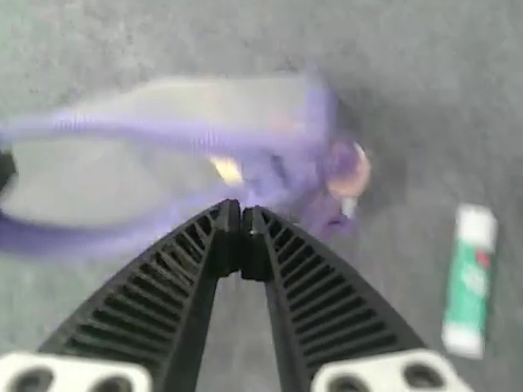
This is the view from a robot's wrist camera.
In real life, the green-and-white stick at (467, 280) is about 3.5 in long.
